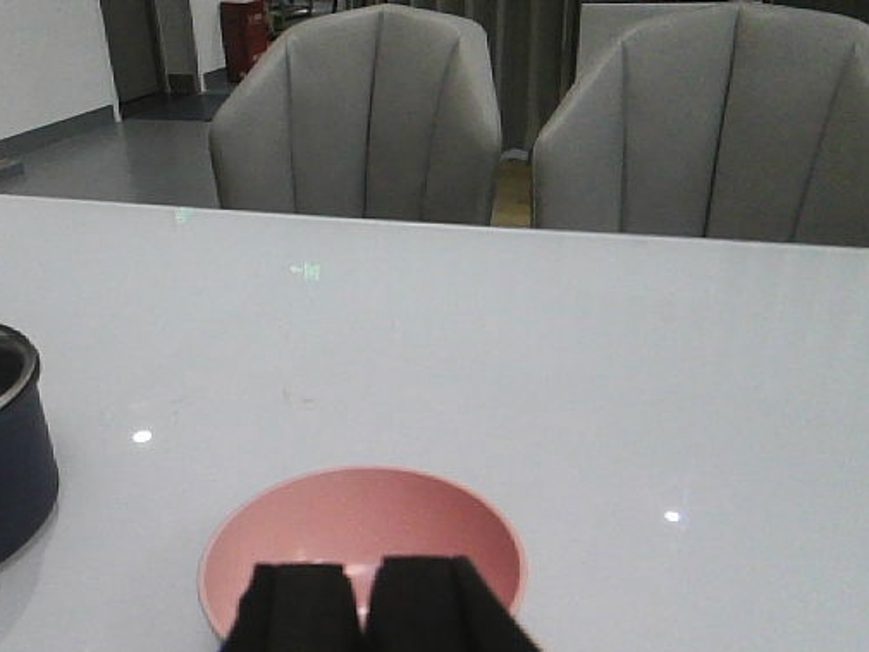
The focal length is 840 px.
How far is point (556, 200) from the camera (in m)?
1.174
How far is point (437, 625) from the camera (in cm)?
9.5
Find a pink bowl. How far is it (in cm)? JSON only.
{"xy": [350, 516], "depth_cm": 41.2}
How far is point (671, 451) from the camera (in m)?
0.510
